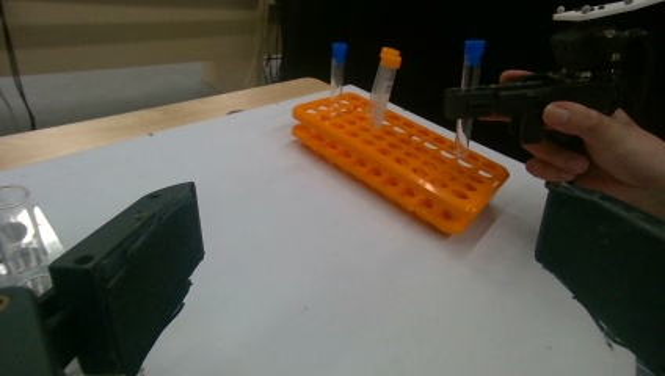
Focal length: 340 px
- d(point (127,180), point (485,137)) (inches): 40.9
- point (485,137) camera distance (inches): 42.8
- point (497,287) or point (82,334) nearer camera: point (82,334)
